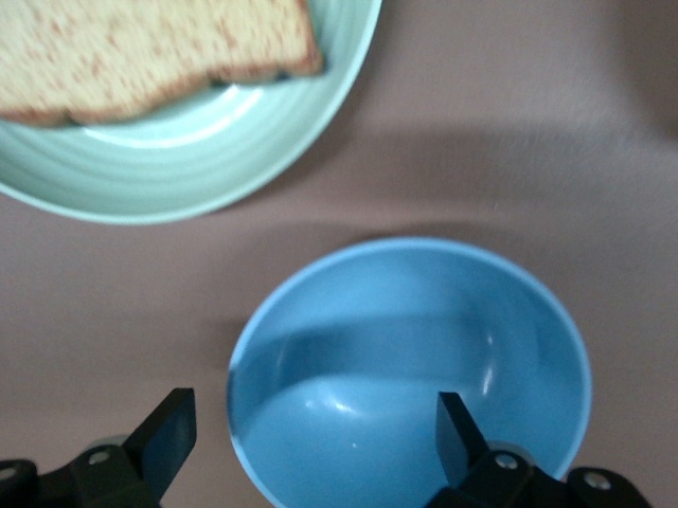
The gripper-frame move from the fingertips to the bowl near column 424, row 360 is 0.050 meters right, 0.010 meters up and 0.035 meters forward.
